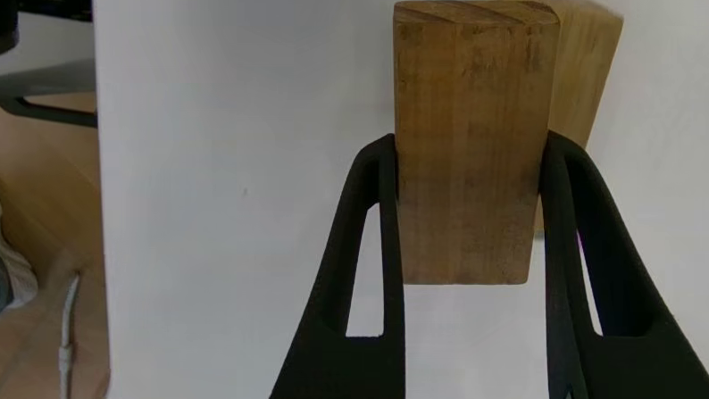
Q1. Need the farther of the spot at pixel (231, 189) and the spot at pixel (15, 164) from the camera.
A1. Between the spot at pixel (15, 164) and the spot at pixel (231, 189), the one that lies farther from the camera is the spot at pixel (15, 164).

Q2. Depth ordering question: the spot at pixel (538, 397) in front of the spot at pixel (237, 120) relative to the camera?
A2. no

Q3. Estimate the distance from the camera to the spot at pixel (656, 261).
A3. The camera is separated from the spot at pixel (656, 261) by 24.9 cm.

Q4. In this image, which is closer: the spot at pixel (274, 332) or the spot at pixel (374, 69)?
A4. Between the spot at pixel (274, 332) and the spot at pixel (374, 69), the one that comes first in depth is the spot at pixel (374, 69).

Q5. Estimate how far the spot at pixel (237, 120) lies from the spot at pixel (231, 189) in the physical scene.
A5. The direct distance between the spot at pixel (231, 189) and the spot at pixel (237, 120) works out to 3.1 cm.

Q6. Please compute the straight-line distance between the spot at pixel (374, 69) and the spot at pixel (274, 332).
A6. The straight-line distance between the spot at pixel (374, 69) and the spot at pixel (274, 332) is 13.5 cm.

